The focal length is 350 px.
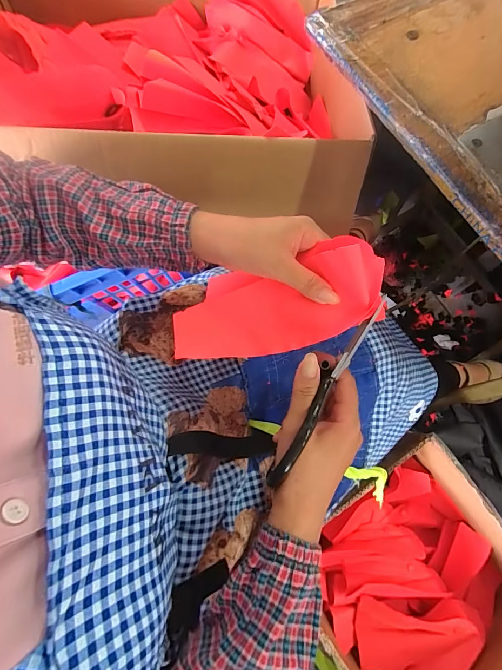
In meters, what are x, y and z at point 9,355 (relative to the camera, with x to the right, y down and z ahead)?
(-0.131, 0.008, 0.218)

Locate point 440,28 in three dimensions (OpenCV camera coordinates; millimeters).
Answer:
(223, -361, 351)

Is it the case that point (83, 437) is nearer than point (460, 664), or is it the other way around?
point (83, 437)

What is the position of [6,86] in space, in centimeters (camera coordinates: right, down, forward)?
(-30.5, -32.2, 45.9)

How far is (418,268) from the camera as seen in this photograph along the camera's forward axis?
0.997 metres

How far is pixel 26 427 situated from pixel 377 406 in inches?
14.69

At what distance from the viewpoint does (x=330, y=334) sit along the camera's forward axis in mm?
317

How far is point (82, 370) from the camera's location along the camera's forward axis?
24.0 cm

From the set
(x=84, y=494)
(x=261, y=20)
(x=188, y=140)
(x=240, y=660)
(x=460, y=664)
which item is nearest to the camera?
(x=84, y=494)

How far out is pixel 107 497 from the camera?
0.742 ft

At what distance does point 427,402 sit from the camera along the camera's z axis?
54.0 centimetres

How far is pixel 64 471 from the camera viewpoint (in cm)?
20.8

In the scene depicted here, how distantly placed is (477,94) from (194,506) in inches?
19.85

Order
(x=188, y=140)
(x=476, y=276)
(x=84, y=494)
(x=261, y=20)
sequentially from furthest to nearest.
(x=476, y=276), (x=261, y=20), (x=188, y=140), (x=84, y=494)

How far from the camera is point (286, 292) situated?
1.083 feet

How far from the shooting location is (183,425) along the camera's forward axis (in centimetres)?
38.5

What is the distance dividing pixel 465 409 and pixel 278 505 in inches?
33.80

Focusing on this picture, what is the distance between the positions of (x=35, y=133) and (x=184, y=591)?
1.601 feet

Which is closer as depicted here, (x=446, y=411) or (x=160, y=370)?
(x=160, y=370)

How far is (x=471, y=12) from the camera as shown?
0.347 m

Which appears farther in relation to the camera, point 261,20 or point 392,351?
point 261,20

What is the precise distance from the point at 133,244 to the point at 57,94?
31.1cm

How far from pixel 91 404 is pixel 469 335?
1.074 metres
